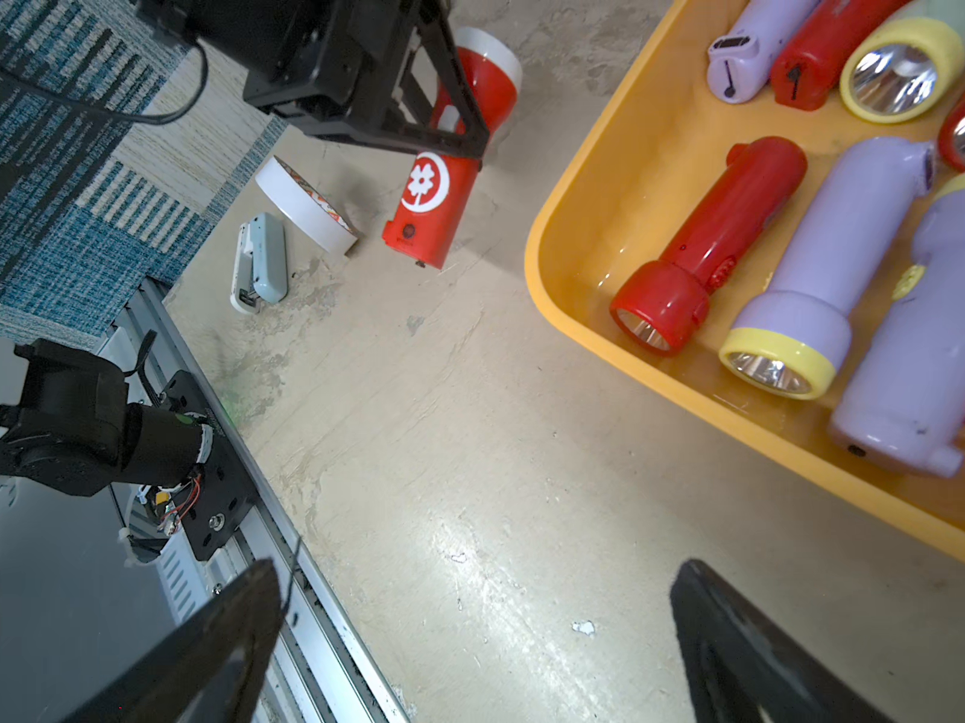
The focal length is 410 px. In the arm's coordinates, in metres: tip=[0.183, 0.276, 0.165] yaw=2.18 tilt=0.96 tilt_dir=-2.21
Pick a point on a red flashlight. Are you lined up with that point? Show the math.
Red flashlight: at (660, 307)
Spot straight below the gripper: (597, 570)
Error right in the picture ~ 0.054 m
Error up in the picture ~ 0.120 m
Picture right, in the arm's axes = (cos(yaw), sin(yaw)) = (cos(2.18), sin(2.18)) = (-0.572, 0.820)
Picture up, in the arm's axes = (-sin(yaw), cos(yaw)) = (-0.820, -0.572)
Move = error right * picture right + error up * picture up = 0.054 * (-0.572, 0.820) + 0.120 * (-0.820, -0.572) = (-0.129, -0.024) m
Target = tip + move = (0.183, 0.276) + (-0.129, -0.024) = (0.054, 0.252) m
Distance to move = sqrt((-0.129)**2 + (-0.024)**2) = 0.131 m
Lined up (within 0.02 m)? 0.131 >= 0.02, so no
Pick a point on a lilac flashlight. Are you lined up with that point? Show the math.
Lilac flashlight: at (788, 340)
Spot straight below the gripper: (597, 570)
Error right in the picture ~ 0.104 m
Error up in the picture ~ 0.092 m
Picture right, in the arm's axes = (cos(yaw), sin(yaw)) = (cos(2.18), sin(2.18)) = (-0.572, 0.820)
Picture up, in the arm's axes = (-sin(yaw), cos(yaw)) = (-0.820, -0.572)
Move = error right * picture right + error up * picture up = 0.104 * (-0.572, 0.820) + 0.092 * (-0.820, -0.572) = (-0.135, 0.033) m
Target = tip + move = (0.183, 0.276) + (-0.135, 0.033) = (0.048, 0.309) m
Distance to move = sqrt((-0.135)**2 + 0.033**2) = 0.139 m
Lined up (within 0.02 m)? 0.139 >= 0.02, so no
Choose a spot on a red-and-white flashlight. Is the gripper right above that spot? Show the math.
Red-and-white flashlight: at (422, 227)
Spot straight below the gripper: (597, 570)
Error right in the picture ~ -0.064 m
Error up in the picture ~ 0.169 m
Picture right, in the arm's axes = (cos(yaw), sin(yaw)) = (cos(2.18), sin(2.18)) = (-0.572, 0.820)
Picture up, in the arm's axes = (-sin(yaw), cos(yaw)) = (-0.820, -0.572)
Move = error right * picture right + error up * picture up = -0.064 * (-0.572, 0.820) + 0.169 * (-0.820, -0.572) = (-0.102, -0.149) m
Target = tip + move = (0.183, 0.276) + (-0.102, -0.149) = (0.081, 0.127) m
Distance to move = sqrt((-0.102)**2 + (-0.149)**2) = 0.181 m
Lined up (within 0.02 m)? 0.181 >= 0.02, so no
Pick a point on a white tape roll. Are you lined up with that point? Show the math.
White tape roll: at (298, 199)
Spot straight below the gripper: (597, 570)
Error right in the picture ~ -0.220 m
Error up in the picture ~ 0.278 m
Picture right, in the arm's axes = (cos(yaw), sin(yaw)) = (cos(2.18), sin(2.18)) = (-0.572, 0.820)
Picture up, in the arm's axes = (-sin(yaw), cos(yaw)) = (-0.820, -0.572)
Move = error right * picture right + error up * picture up = -0.220 * (-0.572, 0.820) + 0.278 * (-0.820, -0.572) = (-0.102, -0.339) m
Target = tip + move = (0.183, 0.276) + (-0.102, -0.339) = (0.081, -0.063) m
Distance to move = sqrt((-0.102)**2 + (-0.339)**2) = 0.354 m
Lined up (within 0.02 m)? 0.354 >= 0.02, so no
